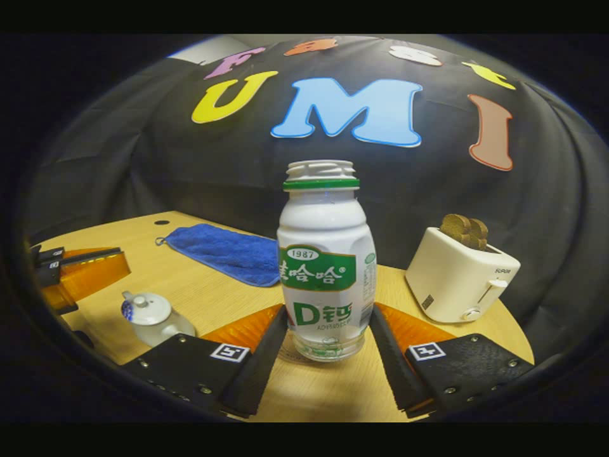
Which object has the greater depth, pixel (277, 293) or pixel (307, 171)?
Pixel (277, 293).
Checking: how far is pixel (297, 308) from my camera right now, in cm?
About 10.8 cm.
Pixel (297, 308) from pixel (318, 228), distance, in cm?
About 5.8 cm.
Estimate, in the real 3D scene, the distance from pixel (247, 344) to pixel (230, 260). Give it in cm.
About 29.6 cm.
Next, the distance between pixel (307, 171) and pixel (277, 293). Give it in cm.
About 25.7 cm.
What depth would a depth sensor at the camera report for pixel (244, 299), in cm?
About 26.6 cm.
How far back from the lens is pixel (318, 228), in cm?
About 9.3 cm.
